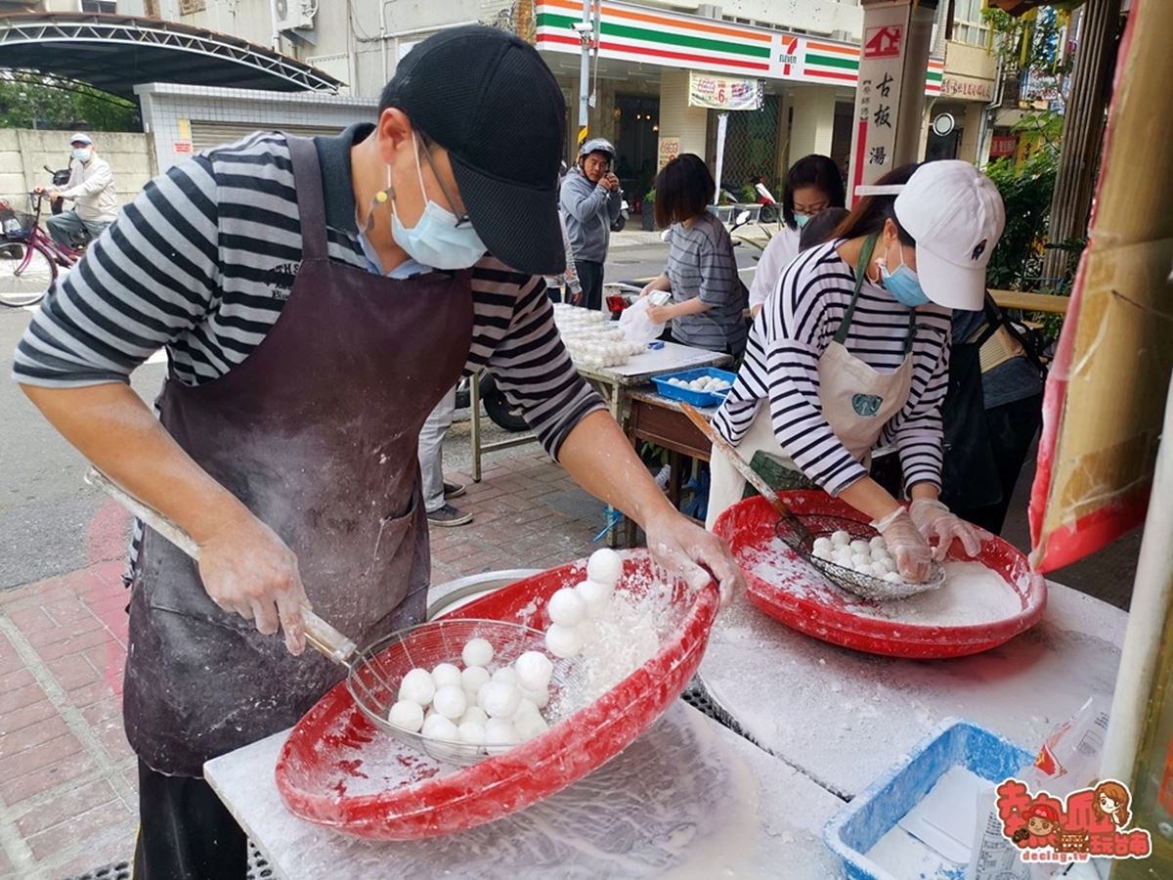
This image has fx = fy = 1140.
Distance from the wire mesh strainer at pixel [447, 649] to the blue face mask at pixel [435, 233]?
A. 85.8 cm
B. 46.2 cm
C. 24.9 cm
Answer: B.
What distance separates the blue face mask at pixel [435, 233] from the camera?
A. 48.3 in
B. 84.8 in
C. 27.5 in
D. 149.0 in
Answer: A.
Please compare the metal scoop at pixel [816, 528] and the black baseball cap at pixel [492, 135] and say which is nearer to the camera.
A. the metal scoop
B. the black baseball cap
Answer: B.
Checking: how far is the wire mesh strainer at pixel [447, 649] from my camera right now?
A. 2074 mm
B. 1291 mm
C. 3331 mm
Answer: B.
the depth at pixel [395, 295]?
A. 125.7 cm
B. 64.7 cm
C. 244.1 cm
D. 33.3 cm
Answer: A.
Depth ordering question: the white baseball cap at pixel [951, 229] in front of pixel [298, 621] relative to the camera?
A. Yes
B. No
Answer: B.
